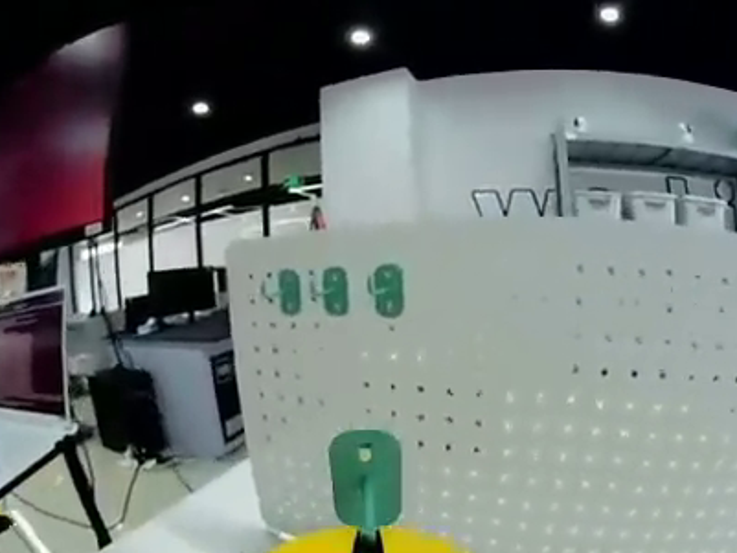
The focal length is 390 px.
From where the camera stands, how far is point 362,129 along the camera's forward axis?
2.708 meters

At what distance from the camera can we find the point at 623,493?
0.790ft

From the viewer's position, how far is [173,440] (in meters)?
2.168

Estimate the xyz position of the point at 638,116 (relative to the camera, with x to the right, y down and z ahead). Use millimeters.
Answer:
(1880, -1247, 2116)

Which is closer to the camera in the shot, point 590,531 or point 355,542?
point 355,542

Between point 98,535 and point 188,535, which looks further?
point 98,535

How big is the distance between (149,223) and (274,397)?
5.457 metres

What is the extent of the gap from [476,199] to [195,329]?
2.139 meters

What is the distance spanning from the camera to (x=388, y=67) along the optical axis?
2.908 meters

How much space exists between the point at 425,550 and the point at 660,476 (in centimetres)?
28.8

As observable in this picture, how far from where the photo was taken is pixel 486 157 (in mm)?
2619

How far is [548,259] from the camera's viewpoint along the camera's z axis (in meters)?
0.273

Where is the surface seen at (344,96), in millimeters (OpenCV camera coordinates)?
(-178, -1399, 2765)

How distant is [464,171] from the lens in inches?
106.04

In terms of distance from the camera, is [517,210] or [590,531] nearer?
[590,531]

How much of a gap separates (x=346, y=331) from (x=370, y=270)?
60 millimetres

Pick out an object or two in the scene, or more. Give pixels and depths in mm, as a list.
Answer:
- green hook (364,478): 120 mm
- white pegboard (601,427): 254 mm

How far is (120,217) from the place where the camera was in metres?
5.199
